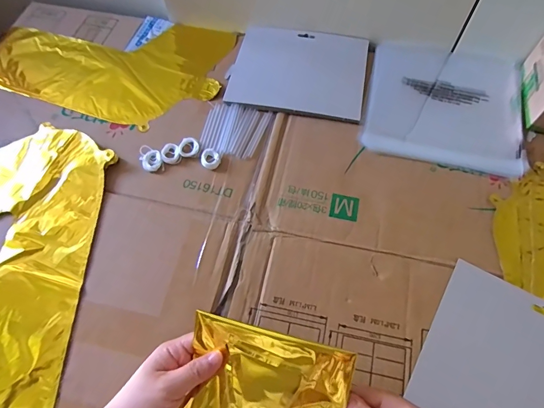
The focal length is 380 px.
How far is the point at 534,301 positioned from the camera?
0.41 metres

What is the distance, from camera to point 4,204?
0.47m

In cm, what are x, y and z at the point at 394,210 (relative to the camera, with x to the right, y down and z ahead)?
(14.8, 0.8, 45.9)

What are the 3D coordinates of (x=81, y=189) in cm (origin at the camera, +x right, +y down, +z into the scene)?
(-23.8, -1.8, 47.2)

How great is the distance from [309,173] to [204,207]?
140 mm

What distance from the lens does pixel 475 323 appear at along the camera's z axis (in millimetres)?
415

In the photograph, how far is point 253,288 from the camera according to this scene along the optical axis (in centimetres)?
42.2

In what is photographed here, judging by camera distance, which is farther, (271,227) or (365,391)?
(271,227)

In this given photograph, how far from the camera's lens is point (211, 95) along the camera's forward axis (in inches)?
21.76

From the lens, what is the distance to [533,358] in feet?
1.28

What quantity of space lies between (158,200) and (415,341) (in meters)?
0.33

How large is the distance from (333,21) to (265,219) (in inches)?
14.87

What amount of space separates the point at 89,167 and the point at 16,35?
34.3 centimetres

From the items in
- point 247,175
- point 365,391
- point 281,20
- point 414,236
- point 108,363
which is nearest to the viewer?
point 365,391

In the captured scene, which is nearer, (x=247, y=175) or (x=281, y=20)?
(x=247, y=175)

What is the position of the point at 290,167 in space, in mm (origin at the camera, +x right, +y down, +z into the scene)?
(24, -48, 492)

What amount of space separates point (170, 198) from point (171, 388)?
228mm

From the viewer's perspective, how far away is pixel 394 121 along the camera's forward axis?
1.728 feet

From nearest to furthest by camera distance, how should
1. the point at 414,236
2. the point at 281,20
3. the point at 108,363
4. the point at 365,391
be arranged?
the point at 365,391
the point at 108,363
the point at 414,236
the point at 281,20

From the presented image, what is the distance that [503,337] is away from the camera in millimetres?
404

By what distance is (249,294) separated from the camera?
0.42 metres

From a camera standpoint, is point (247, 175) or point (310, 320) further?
point (247, 175)

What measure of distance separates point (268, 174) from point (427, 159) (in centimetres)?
21.1
